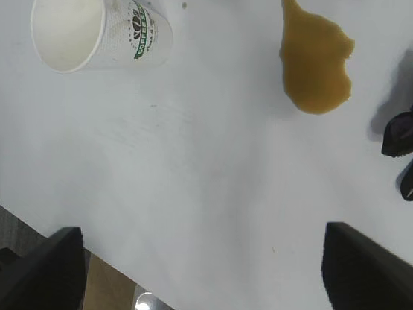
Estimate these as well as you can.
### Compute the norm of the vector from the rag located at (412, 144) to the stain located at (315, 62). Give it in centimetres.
I get 10.5 cm.

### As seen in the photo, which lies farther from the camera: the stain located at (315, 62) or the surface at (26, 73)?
The surface at (26, 73) lies farther out.

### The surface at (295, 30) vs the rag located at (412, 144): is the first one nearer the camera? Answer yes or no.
No.

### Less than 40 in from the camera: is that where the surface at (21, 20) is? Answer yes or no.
Yes.

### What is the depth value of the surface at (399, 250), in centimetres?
It's roughly 31.0 cm from the lens.

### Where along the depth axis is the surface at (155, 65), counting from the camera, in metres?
Depth: 0.395 m.

